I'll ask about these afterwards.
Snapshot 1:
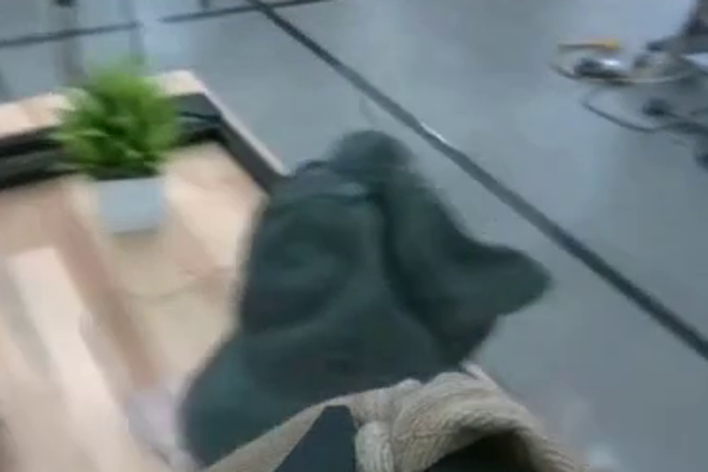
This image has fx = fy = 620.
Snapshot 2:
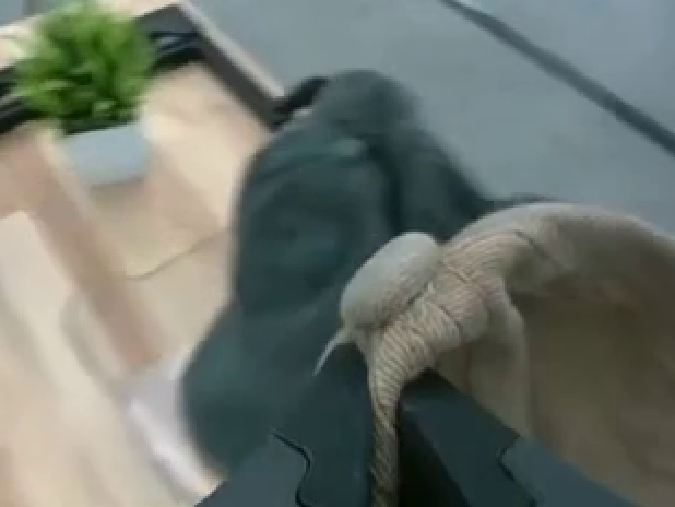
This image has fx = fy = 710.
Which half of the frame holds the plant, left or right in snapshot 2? Left
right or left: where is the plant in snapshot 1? Left
